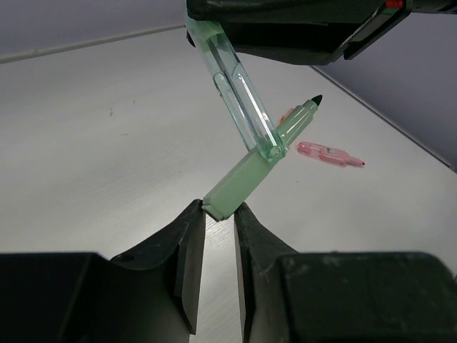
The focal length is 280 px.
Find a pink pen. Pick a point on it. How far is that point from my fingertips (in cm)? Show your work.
Where the fingertips would meet: pixel (219, 206), depth ≈ 14.9 cm
Pink pen: pixel (328, 153), depth ≈ 46.3 cm
Ahead = object depth − fingertip depth = 46.3 − 14.9 = 31.4 cm
Right of the fingertips ≈ 16.9 cm
Down from the fingertips ≈ -5.2 cm
Total distance = √(ahead² + right² + down²) = √(31.4² + 16.9² + (-5.2)²) = 36.0 cm
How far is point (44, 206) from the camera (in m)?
0.329
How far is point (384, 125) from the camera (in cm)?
56.1
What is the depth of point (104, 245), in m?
0.316
